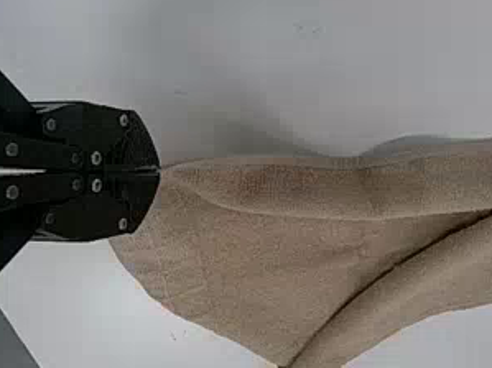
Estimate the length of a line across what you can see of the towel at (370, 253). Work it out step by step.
Physical size ≈ 17.5 cm
Endpoints: (363, 158), (377, 343)
Apparent size = sqrt((377 - 363)^2 + (343 - 158)^2) = 186 px
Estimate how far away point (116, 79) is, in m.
0.309
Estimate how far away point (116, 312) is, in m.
0.331
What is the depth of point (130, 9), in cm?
29.2
